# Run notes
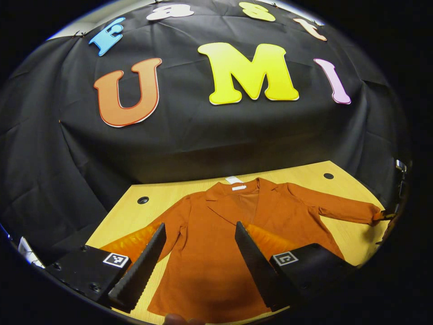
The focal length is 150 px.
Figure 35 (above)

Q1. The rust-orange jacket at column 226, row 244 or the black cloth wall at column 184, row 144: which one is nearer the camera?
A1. the rust-orange jacket

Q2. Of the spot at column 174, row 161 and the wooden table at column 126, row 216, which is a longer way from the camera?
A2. the spot at column 174, row 161

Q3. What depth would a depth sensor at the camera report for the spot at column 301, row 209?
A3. approx. 342 mm

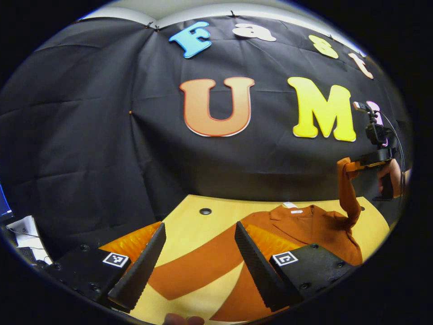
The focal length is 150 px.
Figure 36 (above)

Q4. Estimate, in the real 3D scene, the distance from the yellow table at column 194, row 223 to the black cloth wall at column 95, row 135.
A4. approx. 579 mm

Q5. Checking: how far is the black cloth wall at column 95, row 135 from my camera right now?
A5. approx. 444 mm

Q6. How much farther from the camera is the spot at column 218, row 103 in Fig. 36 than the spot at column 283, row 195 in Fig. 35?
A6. 109 mm

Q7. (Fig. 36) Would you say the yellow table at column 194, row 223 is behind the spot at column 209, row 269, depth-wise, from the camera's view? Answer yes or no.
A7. yes

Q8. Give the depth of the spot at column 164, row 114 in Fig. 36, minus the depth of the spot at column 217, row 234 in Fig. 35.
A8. 247 mm

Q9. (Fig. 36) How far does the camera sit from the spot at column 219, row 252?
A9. approx. 320 mm

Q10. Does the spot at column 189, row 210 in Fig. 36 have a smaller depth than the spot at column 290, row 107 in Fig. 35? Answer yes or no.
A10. no

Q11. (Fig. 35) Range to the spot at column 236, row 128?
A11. approx. 475 mm

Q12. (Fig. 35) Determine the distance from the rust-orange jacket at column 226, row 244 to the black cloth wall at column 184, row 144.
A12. approx. 382 mm

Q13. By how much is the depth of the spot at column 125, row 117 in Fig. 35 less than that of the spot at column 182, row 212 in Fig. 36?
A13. 96 mm

